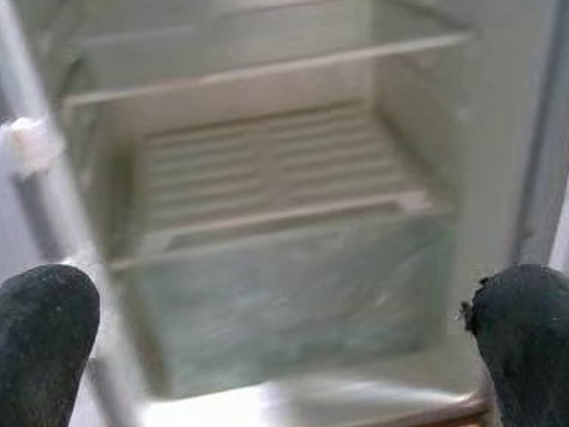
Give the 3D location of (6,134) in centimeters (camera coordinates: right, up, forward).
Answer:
(-20.5, 5.8, 42.4)

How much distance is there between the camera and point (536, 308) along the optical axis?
0.280 ft

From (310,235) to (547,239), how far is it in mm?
222

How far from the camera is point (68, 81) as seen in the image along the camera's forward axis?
49.3cm

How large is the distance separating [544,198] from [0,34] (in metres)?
0.44

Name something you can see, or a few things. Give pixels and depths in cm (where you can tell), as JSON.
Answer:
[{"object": "slatted tray", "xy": [266, 168], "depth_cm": 71.0}, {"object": "glass shelf", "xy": [251, 50]}, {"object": "clear drawer", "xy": [280, 294]}]

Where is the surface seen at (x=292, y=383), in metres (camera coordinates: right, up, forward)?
(0.010, -0.216, 0.737)

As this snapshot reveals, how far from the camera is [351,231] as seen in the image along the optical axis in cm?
63.1

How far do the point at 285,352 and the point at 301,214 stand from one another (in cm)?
20.0

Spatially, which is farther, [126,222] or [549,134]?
[126,222]

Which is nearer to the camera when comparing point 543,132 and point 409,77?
point 543,132

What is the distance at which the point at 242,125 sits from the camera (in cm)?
82.6

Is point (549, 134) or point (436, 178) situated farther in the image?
point (436, 178)

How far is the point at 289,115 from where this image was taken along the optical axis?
33.30 inches

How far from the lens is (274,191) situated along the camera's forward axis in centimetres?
66.0

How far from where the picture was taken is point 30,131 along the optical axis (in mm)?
425

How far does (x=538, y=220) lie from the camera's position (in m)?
0.53

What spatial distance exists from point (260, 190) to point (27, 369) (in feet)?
1.96
